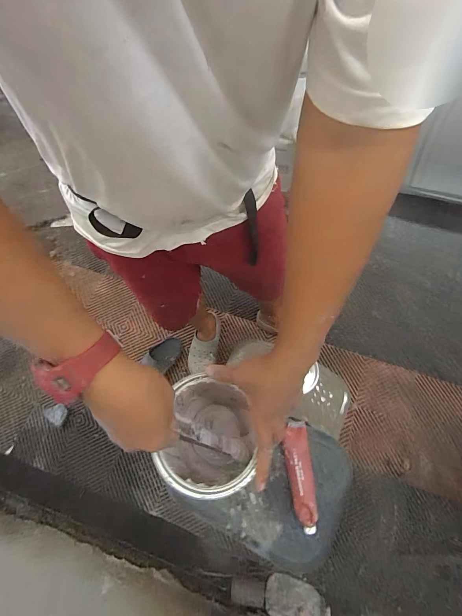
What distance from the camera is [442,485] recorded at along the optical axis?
1038 millimetres

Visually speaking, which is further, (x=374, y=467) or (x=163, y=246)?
(x=374, y=467)

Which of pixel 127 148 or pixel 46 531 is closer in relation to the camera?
pixel 127 148

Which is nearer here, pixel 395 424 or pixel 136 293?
pixel 136 293

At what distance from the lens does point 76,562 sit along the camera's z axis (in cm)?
103.7

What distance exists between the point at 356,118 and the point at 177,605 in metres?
1.404

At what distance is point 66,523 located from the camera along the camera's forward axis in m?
1.180

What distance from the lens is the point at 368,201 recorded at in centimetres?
25.2

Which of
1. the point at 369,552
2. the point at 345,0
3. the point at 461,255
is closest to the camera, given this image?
the point at 345,0

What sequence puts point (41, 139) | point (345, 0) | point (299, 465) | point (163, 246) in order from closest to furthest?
point (345, 0), point (41, 139), point (163, 246), point (299, 465)

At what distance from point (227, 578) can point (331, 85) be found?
57.46 inches

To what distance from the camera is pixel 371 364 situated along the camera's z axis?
4.014ft

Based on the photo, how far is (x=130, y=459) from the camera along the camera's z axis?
3.837ft

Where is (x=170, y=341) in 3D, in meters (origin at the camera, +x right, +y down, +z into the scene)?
(-0.252, 0.141, 1.277)

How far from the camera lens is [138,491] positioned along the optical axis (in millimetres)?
1112

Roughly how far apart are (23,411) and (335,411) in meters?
1.169

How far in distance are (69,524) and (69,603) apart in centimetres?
27.2

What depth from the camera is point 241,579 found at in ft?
3.636

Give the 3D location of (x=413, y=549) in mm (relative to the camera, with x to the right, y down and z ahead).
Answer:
(598, 794, 1000)

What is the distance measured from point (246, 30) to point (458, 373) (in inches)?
56.15

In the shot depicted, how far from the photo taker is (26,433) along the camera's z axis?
117.1 centimetres

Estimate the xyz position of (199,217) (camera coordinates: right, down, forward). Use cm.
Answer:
(-4.1, -11.9, 40.2)

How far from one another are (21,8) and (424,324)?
1.423 m
